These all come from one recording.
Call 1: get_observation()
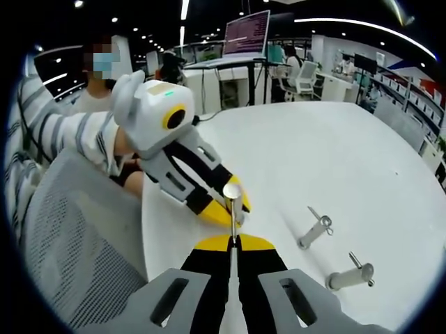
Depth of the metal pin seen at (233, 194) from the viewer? 0.139 m
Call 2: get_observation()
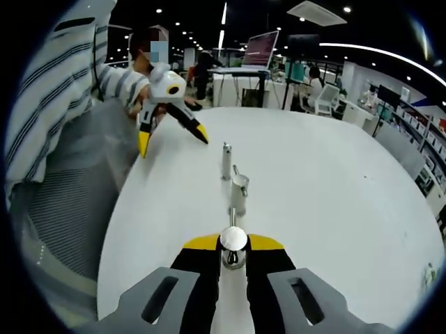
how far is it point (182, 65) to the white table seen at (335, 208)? 5.992 m
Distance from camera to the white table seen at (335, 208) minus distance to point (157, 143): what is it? -0.136 m
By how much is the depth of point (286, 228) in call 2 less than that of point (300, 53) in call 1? 3.485 m
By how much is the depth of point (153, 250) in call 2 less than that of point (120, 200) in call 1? 0.033 m
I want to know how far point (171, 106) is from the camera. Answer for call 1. 0.097 m
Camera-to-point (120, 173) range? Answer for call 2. 0.263 m
